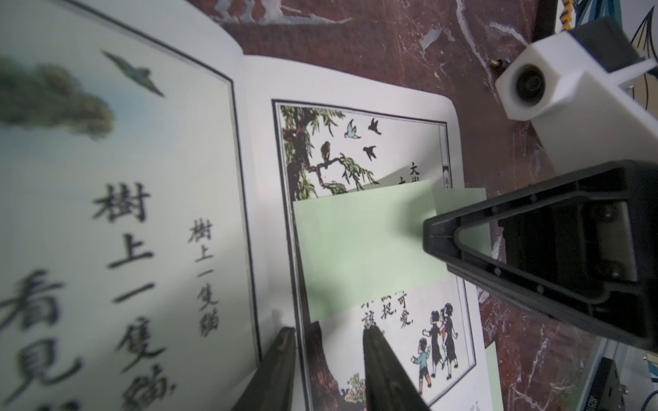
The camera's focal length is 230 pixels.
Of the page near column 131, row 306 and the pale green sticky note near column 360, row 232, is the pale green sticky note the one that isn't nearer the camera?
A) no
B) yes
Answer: B) yes
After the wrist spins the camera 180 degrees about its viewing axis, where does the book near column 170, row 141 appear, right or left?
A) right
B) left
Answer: A) right
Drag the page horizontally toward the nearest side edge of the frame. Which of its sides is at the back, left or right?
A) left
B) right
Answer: B) right
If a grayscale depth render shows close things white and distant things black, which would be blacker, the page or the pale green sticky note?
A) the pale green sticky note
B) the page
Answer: A) the pale green sticky note
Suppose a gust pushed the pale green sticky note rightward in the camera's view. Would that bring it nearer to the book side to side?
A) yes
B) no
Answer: B) no
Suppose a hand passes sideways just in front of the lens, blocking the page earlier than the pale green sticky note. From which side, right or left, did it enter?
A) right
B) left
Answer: B) left
